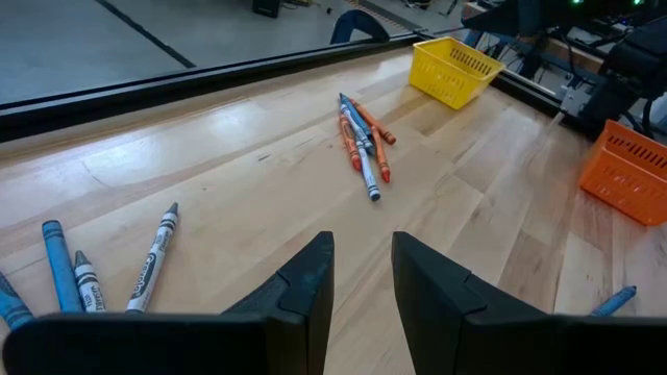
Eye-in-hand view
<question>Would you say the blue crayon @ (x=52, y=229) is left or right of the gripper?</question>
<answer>left</answer>
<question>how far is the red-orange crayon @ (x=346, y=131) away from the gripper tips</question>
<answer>26.2 cm</answer>
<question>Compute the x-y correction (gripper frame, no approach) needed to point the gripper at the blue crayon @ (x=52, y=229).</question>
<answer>left: 16.7 cm; down: 2.8 cm</answer>
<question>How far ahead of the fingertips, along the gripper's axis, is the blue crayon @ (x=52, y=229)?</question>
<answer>6.9 cm</answer>
